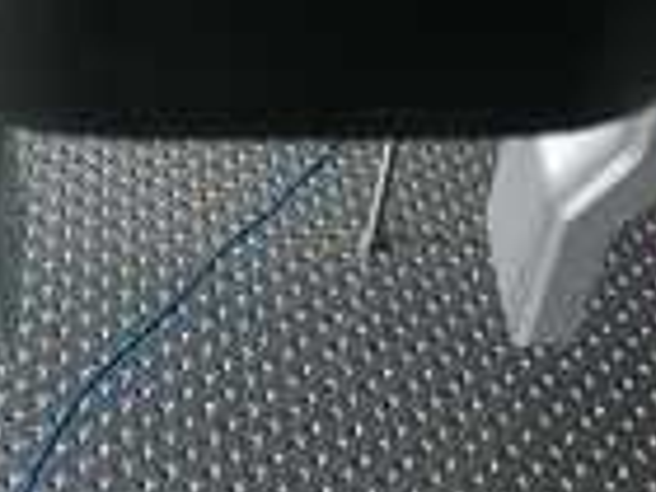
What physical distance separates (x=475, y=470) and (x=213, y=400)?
4.91 inches

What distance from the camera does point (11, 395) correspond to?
65.2cm

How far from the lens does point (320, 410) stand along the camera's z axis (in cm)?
67.9

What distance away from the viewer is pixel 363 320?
0.74 meters

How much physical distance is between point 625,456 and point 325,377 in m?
0.14

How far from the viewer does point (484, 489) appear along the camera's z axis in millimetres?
655

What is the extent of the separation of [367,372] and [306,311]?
5.1 cm

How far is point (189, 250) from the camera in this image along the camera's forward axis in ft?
2.49

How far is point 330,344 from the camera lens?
71.7 cm

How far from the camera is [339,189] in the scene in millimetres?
824

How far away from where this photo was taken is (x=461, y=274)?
779mm

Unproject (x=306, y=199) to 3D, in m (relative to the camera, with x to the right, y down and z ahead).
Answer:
(-0.012, -0.027, 0.813)

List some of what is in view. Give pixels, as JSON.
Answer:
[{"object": "blue cable", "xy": [72, 414]}]

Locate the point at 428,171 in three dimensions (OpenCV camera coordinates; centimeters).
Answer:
(5.9, -4.4, 85.3)
